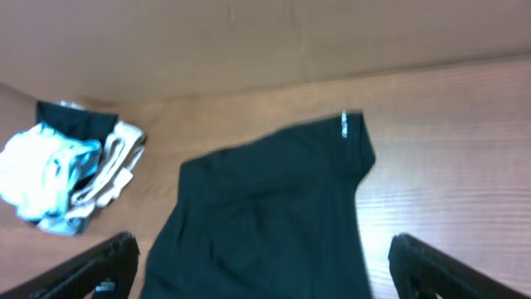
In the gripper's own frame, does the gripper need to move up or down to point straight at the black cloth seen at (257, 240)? Shift down.
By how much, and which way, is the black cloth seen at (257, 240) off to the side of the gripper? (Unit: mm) 12 mm to the left, roughly.
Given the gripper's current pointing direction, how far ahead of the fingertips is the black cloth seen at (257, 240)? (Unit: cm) It's 30.9 cm.
